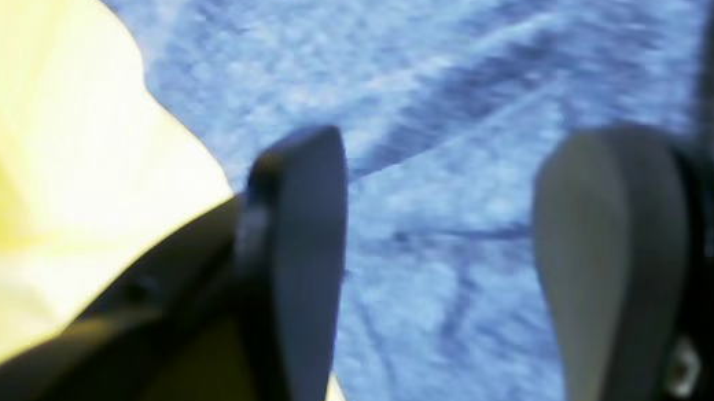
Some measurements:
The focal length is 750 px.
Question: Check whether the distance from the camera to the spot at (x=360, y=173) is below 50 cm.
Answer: yep

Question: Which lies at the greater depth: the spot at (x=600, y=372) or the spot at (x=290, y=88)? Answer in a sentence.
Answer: The spot at (x=290, y=88) is more distant.

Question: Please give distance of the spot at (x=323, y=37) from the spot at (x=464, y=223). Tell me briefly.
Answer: roughly 9.1 cm

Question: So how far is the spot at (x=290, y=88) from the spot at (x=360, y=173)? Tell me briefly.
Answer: Just about 5.2 cm.

